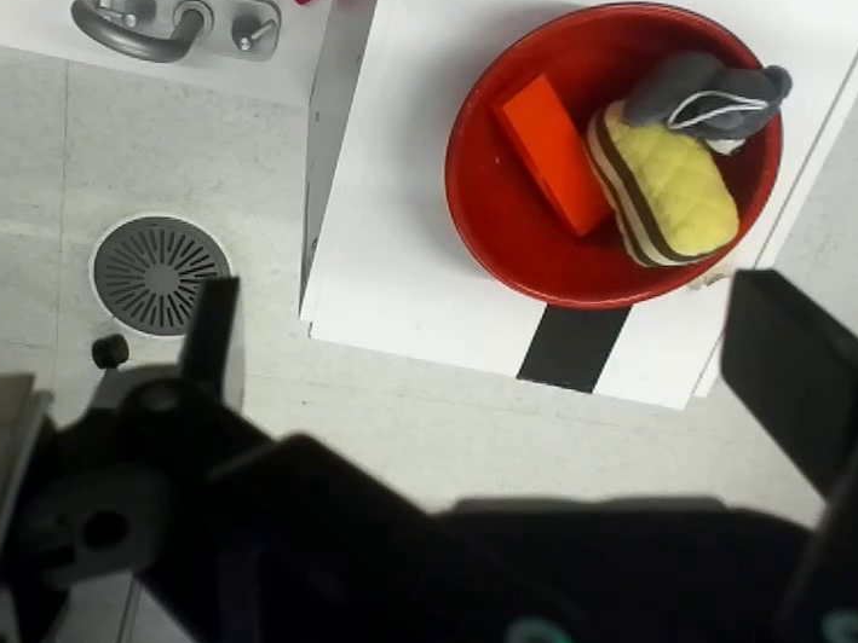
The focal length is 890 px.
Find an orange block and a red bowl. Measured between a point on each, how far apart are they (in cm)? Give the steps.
Orange block: pixel (553, 154), depth ≈ 46.3 cm
Red bowl: pixel (505, 219), depth ≈ 48.8 cm
Offset in the image plane ≈ 4.0 cm
Depth offset = 48.8 - 46.3 = 2.5 cm
Total distance = √(offset in the image plane² + depth offset²) = √(4.0² + 2.5²) = 4.7 cm
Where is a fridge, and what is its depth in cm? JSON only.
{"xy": [390, 231], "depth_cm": 50.8}
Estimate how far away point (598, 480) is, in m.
1.722
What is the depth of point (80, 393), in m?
1.616
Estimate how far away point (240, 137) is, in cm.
139.6
